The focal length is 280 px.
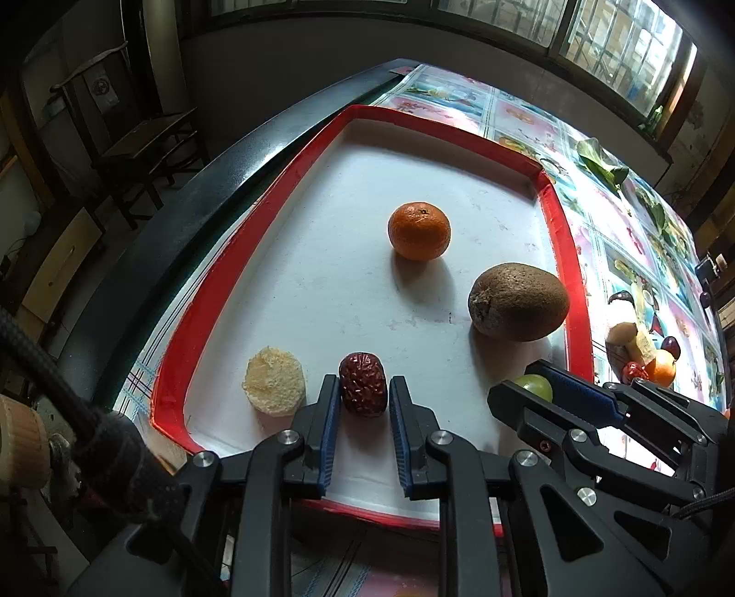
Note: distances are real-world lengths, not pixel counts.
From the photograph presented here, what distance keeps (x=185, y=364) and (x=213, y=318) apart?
0.028 meters

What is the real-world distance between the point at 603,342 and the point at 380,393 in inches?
7.16

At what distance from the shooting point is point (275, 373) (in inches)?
4.11

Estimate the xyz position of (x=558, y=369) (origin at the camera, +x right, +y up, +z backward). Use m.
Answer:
(0.095, -0.029, -0.113)

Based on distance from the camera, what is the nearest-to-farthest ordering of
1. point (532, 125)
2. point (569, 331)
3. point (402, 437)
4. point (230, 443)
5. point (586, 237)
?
point (402, 437), point (230, 443), point (569, 331), point (586, 237), point (532, 125)

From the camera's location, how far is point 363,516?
0.257 ft

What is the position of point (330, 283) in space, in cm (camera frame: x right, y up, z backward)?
(-1.9, 1.5, -15.4)

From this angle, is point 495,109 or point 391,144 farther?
point 495,109

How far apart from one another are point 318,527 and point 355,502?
0.022m

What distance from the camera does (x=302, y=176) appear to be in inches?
7.14

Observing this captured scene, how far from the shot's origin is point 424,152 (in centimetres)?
22.6

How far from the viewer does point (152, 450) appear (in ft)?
0.339

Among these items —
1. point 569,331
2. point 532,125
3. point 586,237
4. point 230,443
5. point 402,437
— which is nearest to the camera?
point 402,437

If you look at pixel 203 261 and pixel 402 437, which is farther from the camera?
pixel 203 261

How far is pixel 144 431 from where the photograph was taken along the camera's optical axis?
4.20 inches

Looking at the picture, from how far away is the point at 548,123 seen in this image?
13.54 inches

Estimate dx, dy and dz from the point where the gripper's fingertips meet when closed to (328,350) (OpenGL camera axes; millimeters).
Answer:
(-17, 16, -6)

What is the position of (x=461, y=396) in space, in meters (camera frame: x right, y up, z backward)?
(0.048, -0.042, -0.131)

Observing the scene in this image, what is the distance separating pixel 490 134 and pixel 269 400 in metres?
0.376

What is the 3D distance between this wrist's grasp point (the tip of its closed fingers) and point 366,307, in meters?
0.041

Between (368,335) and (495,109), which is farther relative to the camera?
(495,109)

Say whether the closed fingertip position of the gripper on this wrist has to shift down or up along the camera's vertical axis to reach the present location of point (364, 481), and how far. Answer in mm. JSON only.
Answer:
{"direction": "down", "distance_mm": 41}

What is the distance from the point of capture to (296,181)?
0.175 meters

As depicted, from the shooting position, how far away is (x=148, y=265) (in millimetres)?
146

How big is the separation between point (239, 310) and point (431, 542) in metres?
0.151

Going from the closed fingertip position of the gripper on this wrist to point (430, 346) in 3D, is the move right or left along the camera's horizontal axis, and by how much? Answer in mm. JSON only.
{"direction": "right", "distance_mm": 34}

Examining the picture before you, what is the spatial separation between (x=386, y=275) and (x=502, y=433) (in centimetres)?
10.7
